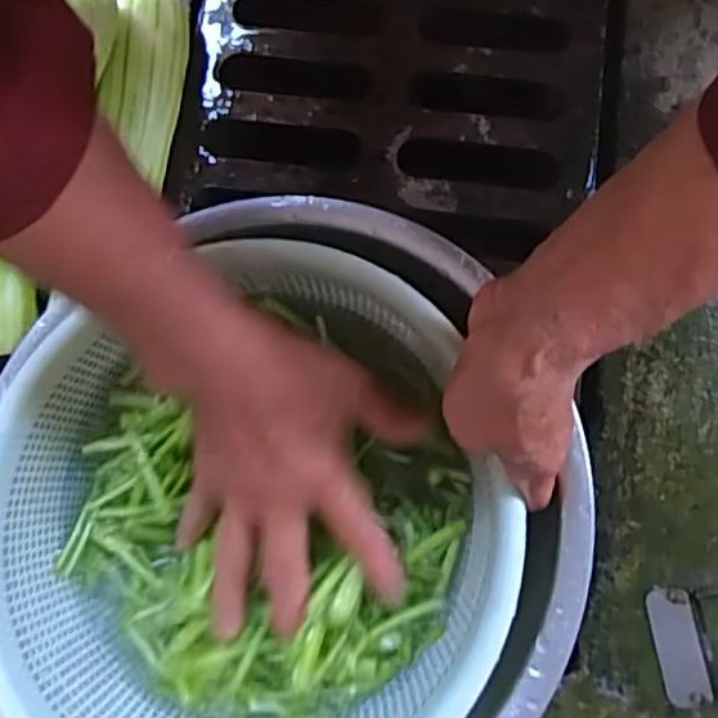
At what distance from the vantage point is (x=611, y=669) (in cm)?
46.1

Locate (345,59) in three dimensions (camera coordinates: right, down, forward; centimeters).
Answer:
(-1.0, -21.9, 51.2)

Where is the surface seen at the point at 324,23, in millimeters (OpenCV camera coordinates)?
(-25, -249, 517)

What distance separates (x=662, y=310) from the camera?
0.902ft

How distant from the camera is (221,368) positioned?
13.65 inches

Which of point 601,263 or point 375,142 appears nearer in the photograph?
point 601,263

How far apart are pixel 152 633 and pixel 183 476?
0.278ft

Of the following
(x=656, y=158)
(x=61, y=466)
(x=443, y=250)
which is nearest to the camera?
(x=656, y=158)

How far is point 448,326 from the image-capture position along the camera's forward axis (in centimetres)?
39.7

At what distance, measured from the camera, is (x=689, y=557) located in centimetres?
45.7

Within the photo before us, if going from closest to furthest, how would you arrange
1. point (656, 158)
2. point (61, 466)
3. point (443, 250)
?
point (656, 158)
point (443, 250)
point (61, 466)

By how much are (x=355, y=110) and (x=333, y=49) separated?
0.171 feet

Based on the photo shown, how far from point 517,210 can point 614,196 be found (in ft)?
0.694

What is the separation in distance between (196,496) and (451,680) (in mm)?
158

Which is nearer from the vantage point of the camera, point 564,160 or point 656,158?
point 656,158

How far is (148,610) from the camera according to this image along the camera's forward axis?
454 mm

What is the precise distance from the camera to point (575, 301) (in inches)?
11.31

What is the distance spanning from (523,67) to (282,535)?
34.4 cm

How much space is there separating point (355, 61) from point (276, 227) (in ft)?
0.569

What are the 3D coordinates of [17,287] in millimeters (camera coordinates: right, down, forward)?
(-202, -49, 471)

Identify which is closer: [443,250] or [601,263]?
[601,263]

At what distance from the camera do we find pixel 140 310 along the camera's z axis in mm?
321

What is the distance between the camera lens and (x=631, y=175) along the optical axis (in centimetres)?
27.4
